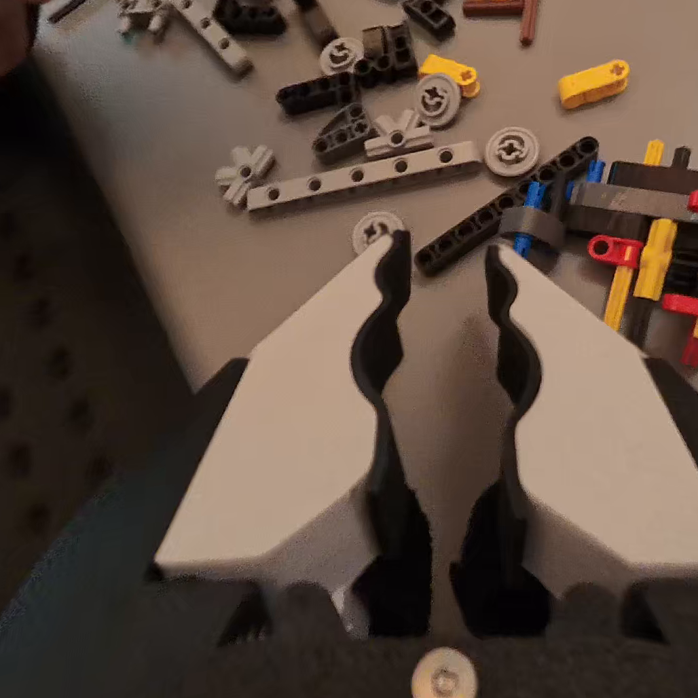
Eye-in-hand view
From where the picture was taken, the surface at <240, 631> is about 0.065 metres away.
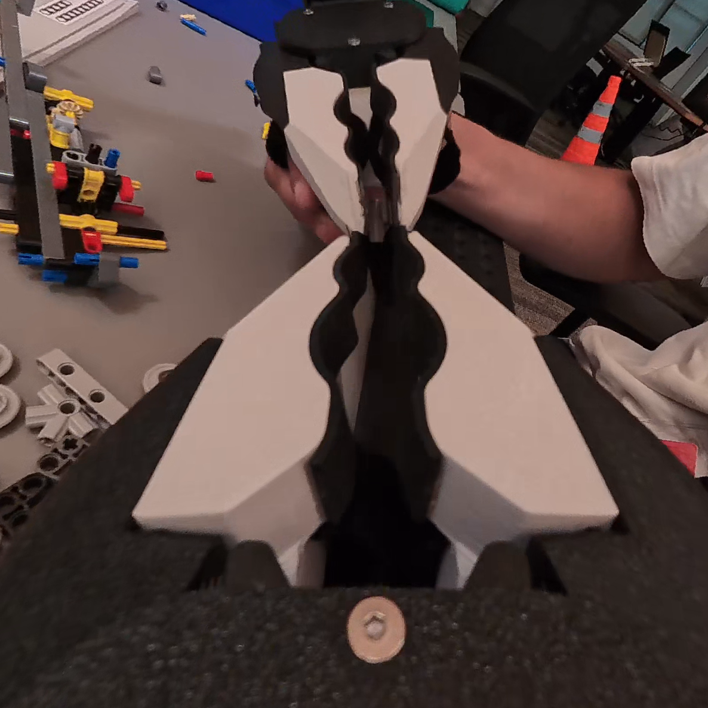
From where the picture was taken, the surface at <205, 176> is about 0.302 metres away.
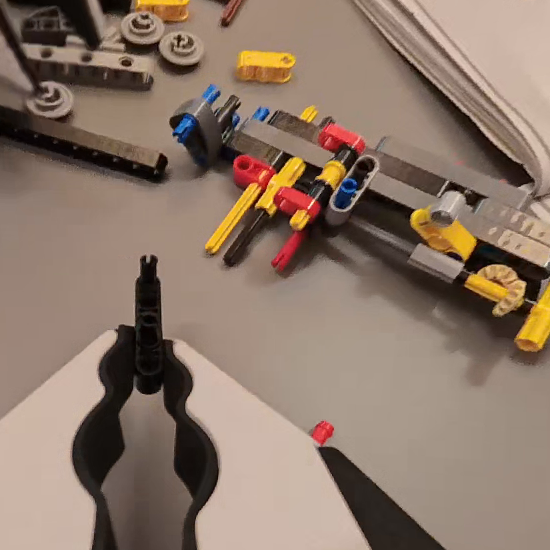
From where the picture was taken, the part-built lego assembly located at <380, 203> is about 0.220 metres away.
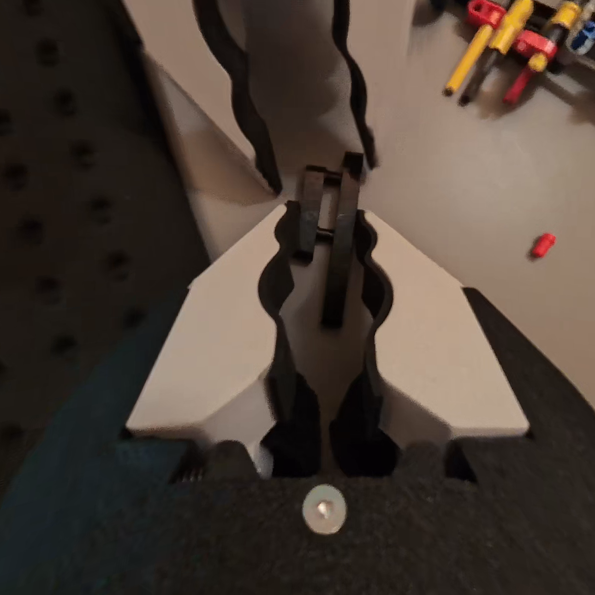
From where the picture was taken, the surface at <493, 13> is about 0.136 metres away.
